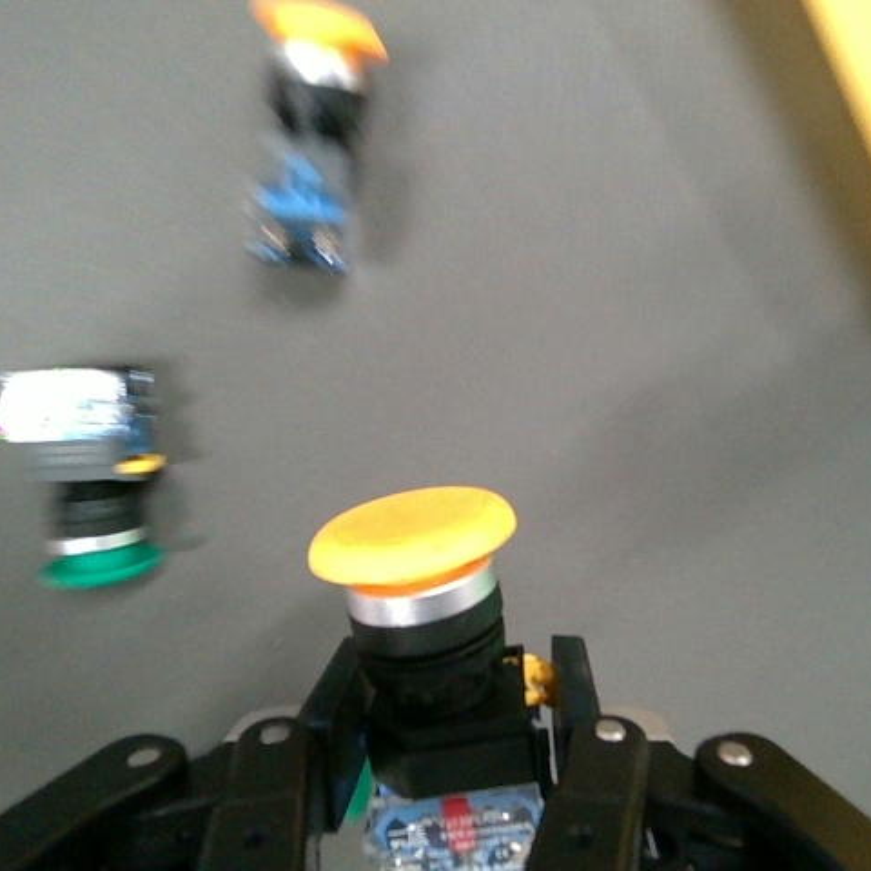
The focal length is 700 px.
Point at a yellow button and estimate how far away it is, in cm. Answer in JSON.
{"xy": [405, 539], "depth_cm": 12.7}
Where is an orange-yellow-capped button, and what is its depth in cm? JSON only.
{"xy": [349, 35], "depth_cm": 21.8}
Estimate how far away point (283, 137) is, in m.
0.23
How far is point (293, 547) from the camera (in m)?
0.29
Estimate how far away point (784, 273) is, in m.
0.29
